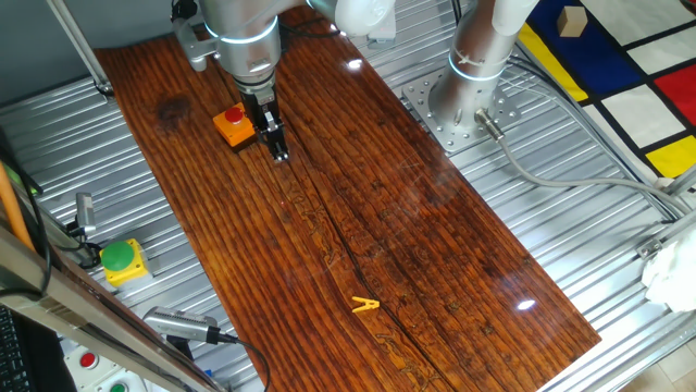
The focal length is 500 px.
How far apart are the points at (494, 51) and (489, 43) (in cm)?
2.7
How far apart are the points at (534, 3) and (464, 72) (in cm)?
19.8
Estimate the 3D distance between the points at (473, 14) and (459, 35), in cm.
6.7
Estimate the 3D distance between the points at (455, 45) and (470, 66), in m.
0.058
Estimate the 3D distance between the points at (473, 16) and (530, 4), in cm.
10.5
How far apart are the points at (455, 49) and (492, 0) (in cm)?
17.8
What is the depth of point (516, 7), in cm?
89.2
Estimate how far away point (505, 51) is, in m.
1.013
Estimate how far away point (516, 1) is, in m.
0.879
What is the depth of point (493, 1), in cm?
89.3
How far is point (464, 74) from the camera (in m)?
1.078
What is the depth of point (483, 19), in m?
0.948
